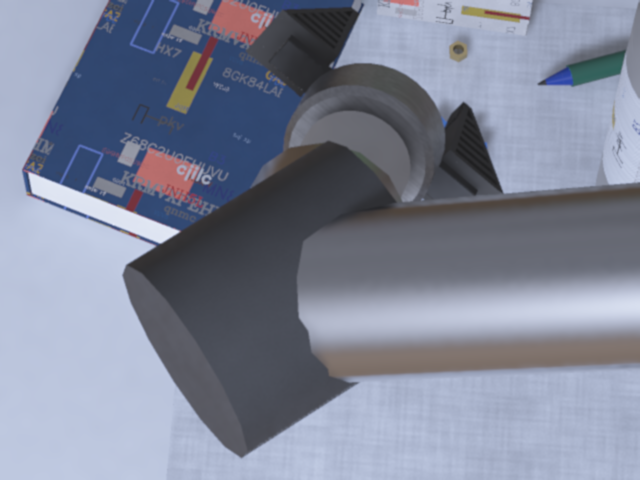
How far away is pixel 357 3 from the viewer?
1.560 m

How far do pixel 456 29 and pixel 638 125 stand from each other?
19.3 cm

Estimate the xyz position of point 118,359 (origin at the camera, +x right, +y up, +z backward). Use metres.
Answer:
(-0.105, -0.062, -1.488)

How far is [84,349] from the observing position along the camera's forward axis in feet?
4.887

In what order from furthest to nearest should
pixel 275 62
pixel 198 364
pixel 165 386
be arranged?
pixel 165 386 > pixel 275 62 > pixel 198 364

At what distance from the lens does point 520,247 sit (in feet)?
3.282

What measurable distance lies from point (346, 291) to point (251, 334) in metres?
0.039

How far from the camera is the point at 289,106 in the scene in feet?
4.960

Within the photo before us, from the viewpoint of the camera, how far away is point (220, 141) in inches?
59.17

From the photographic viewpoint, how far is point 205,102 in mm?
1512

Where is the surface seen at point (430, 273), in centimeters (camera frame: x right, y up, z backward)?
(4.0, -1.2, -101.8)

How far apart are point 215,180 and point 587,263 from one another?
0.533 m

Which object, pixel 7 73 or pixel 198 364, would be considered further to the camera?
pixel 7 73

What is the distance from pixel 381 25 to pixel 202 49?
0.354 feet

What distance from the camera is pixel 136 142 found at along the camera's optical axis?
4.928ft

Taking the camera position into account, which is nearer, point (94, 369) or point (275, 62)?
point (275, 62)

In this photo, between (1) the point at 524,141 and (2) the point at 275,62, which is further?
(1) the point at 524,141

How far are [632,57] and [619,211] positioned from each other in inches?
15.62

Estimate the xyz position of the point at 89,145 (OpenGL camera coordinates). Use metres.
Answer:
(-0.122, 0.050, -1.501)

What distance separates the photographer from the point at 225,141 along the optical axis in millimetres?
1503

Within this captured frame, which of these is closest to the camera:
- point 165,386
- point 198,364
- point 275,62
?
point 198,364

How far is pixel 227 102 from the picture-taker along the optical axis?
1.512 m

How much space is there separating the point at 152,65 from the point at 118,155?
0.184 ft
